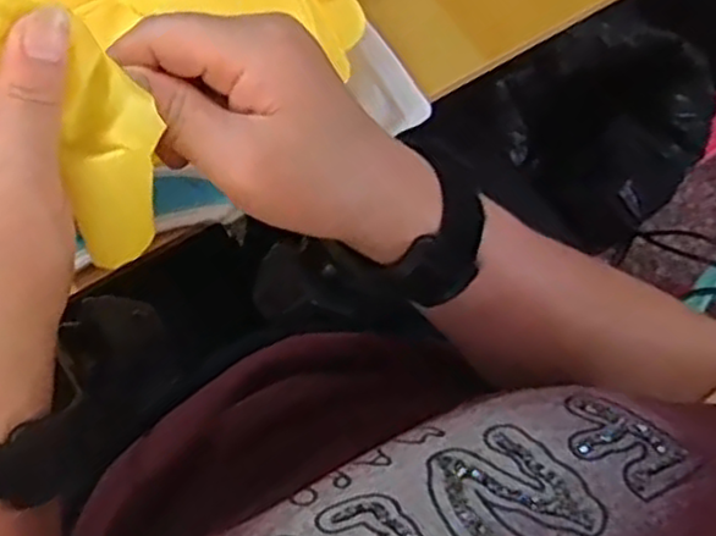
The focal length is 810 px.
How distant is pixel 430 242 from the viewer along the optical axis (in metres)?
0.328

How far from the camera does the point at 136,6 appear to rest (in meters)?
0.445

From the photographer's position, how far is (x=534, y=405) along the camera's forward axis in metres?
0.327

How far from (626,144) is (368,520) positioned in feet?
2.300

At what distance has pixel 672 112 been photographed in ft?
2.927

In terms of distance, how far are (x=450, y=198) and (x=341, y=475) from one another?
0.378 ft

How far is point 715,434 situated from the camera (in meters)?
0.311

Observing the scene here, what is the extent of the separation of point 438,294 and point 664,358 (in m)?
0.111

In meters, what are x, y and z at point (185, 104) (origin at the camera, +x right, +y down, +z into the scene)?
(-0.063, -0.059, 0.282)

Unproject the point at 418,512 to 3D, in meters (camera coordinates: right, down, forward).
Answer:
(0.017, 0.080, 0.289)

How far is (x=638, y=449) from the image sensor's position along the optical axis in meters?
0.300

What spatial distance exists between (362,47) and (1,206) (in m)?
0.339

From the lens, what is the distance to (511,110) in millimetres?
828

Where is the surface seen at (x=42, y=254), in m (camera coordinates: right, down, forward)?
(-0.103, -0.004, 0.249)

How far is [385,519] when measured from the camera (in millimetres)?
287

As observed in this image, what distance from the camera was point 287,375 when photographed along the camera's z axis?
1.298 feet
